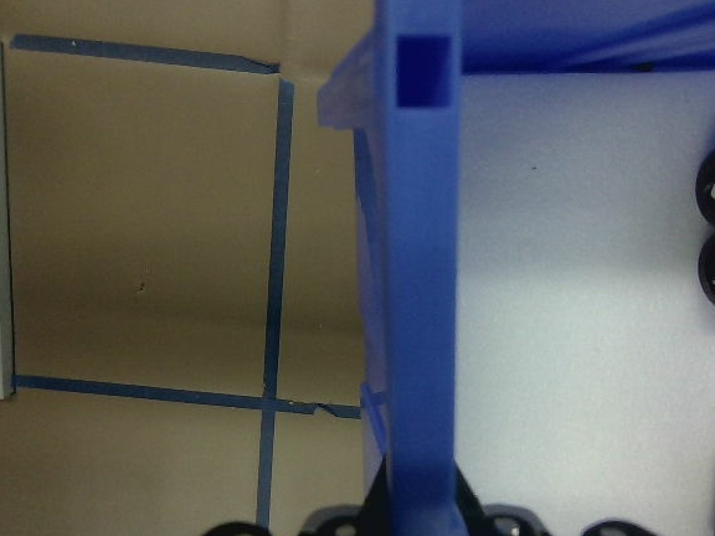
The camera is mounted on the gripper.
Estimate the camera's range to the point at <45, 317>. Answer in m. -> approximately 0.423 metres
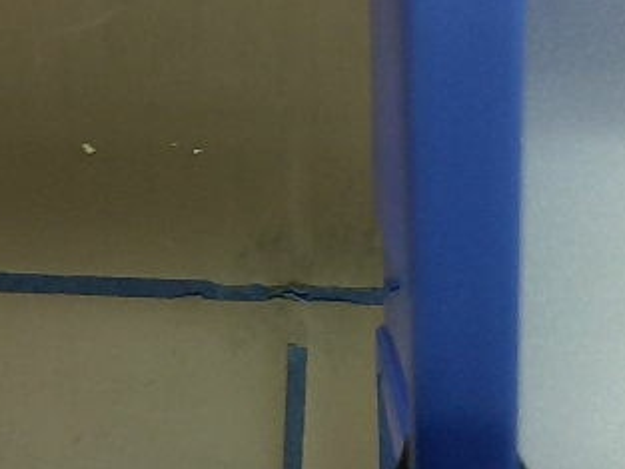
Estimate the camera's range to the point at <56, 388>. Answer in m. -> approximately 0.478 metres
